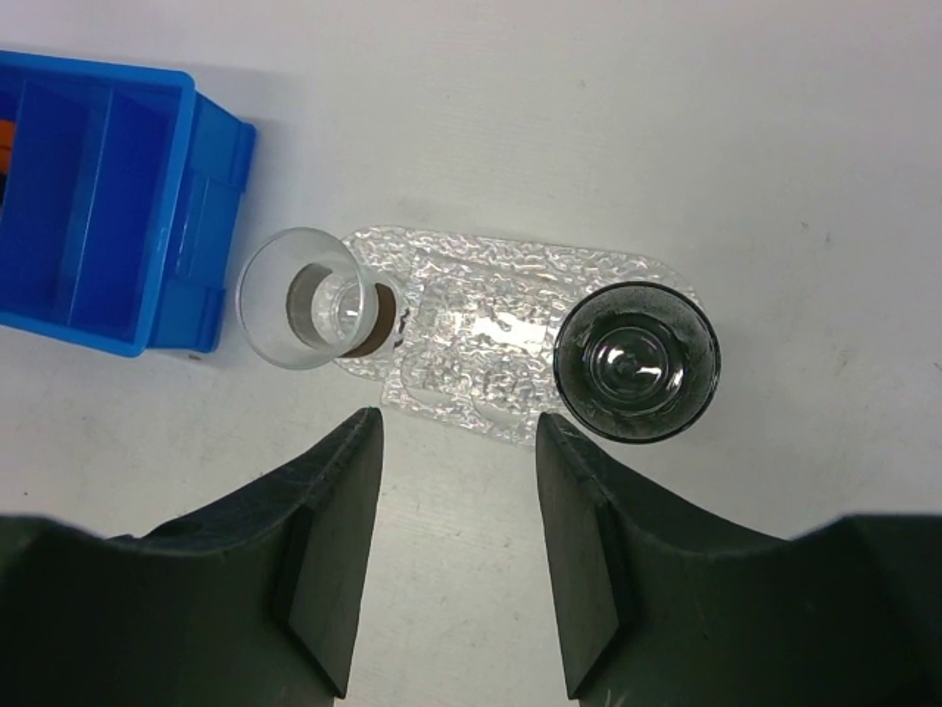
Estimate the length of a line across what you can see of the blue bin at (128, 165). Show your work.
Physical size ≈ 19.9 cm
Opposite edges: (98, 348), (131, 67)
Size in the image = √((131 − 98)² + (348 − 67)²) = 283 px
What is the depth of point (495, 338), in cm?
42.3
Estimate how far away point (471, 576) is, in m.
0.424
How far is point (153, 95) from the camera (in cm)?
42.5
